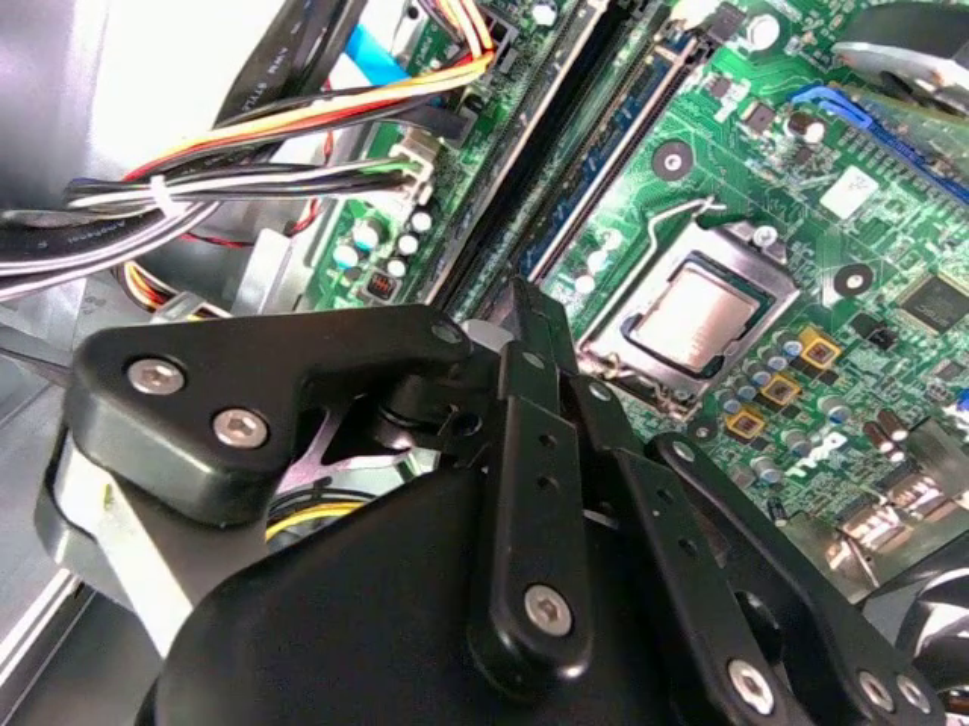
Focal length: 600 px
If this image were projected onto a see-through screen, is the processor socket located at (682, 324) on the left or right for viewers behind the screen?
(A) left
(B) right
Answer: A
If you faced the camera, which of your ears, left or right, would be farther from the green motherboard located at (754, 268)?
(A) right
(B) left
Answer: A
